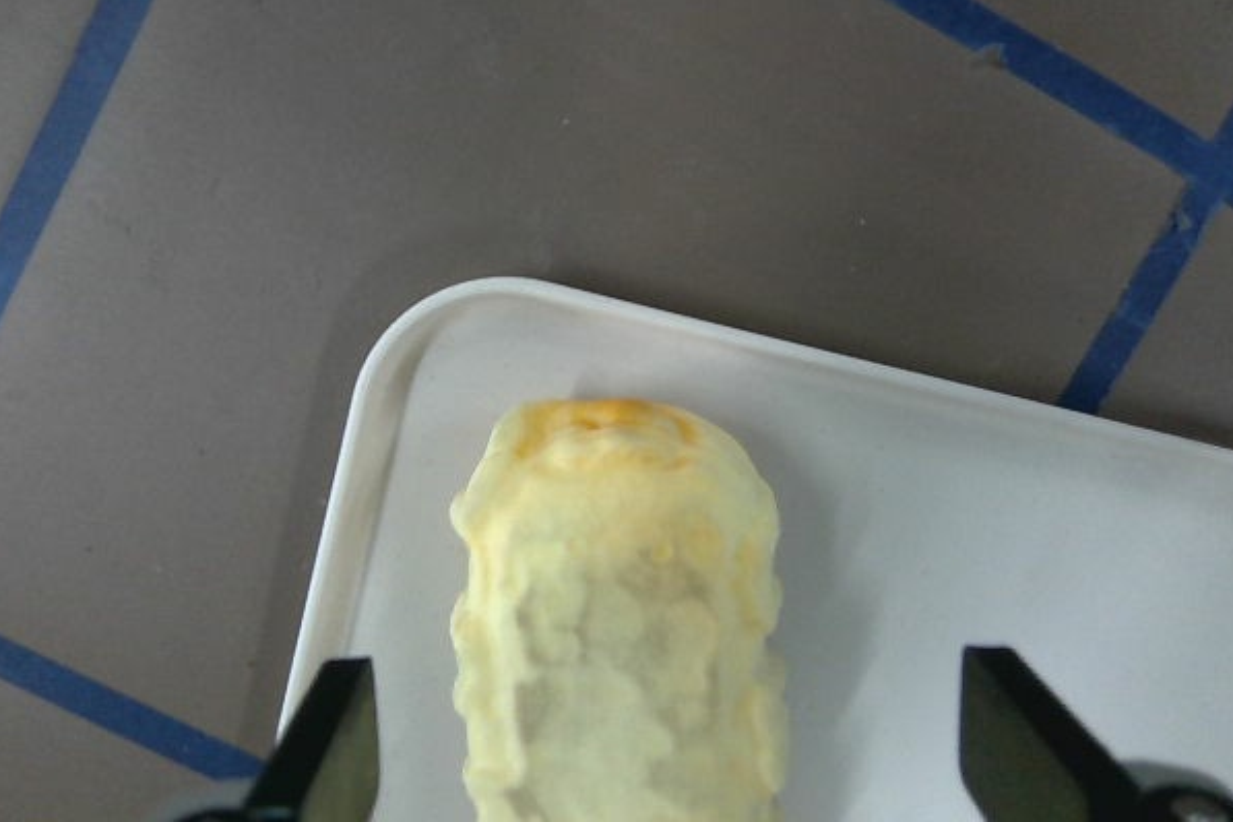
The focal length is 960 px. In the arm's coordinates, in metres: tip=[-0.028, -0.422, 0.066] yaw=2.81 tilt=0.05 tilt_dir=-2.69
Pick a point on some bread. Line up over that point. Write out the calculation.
Bread: pixel (620, 688)
Going straight down, the gripper lands at: (647, 616)
Gap right in the image ~ -0.006 m
Gap up in the image ~ -0.015 m
Image right, in the arm's axes = (cos(yaw), sin(yaw)) = (cos(2.81), sin(2.81)) = (-0.946, 0.326)
Image up, in the arm's axes = (-sin(yaw), cos(yaw)) = (-0.326, -0.946)
Move = gap right * image right + gap up * image up = -0.006 * (-0.946, 0.326) + (-0.015) * (-0.326, -0.946) = (0.011, 0.012) m
Target = tip + move = (-0.028, -0.422) + (0.011, 0.012) = (-0.017, -0.410) m
Length of the move = sqrt(0.011**2 + 0.012**2) = 0.016 m
Lined up before moving (within 0.02 m)? 0.016 < 0.02, so yes
